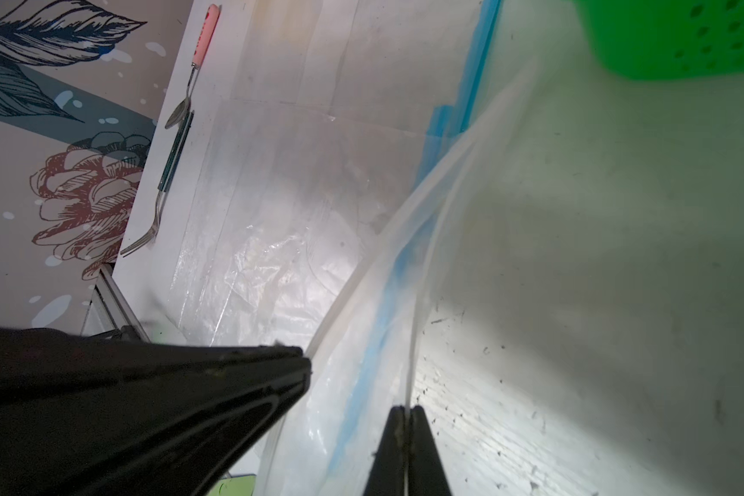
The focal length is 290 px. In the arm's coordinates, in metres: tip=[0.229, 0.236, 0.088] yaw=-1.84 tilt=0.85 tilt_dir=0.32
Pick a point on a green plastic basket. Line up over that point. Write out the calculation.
Green plastic basket: at (651, 38)
Spot straight below the gripper: (483, 382)
Offset right in the image: about 0.082 m
Offset up in the image: about 0.122 m
Image right, in the arm's axes = (cos(yaw), sin(yaw)) = (cos(-1.84), sin(-1.84)) = (-0.266, -0.964)
Image up, in the arm's axes = (-sin(yaw), cos(yaw)) = (0.964, -0.266)
Move = offset right * image right + offset up * image up = 0.082 * (-0.266, -0.964) + 0.122 * (0.964, -0.266) = (0.096, -0.112) m
Target = tip + move = (0.229, 0.236) + (0.096, -0.112) = (0.325, 0.124) m
Length of the move = sqrt(0.096^2 + (-0.112)^2) = 0.148 m
Lined up before the move (within 0.02 m)? 0.148 >= 0.02, so no
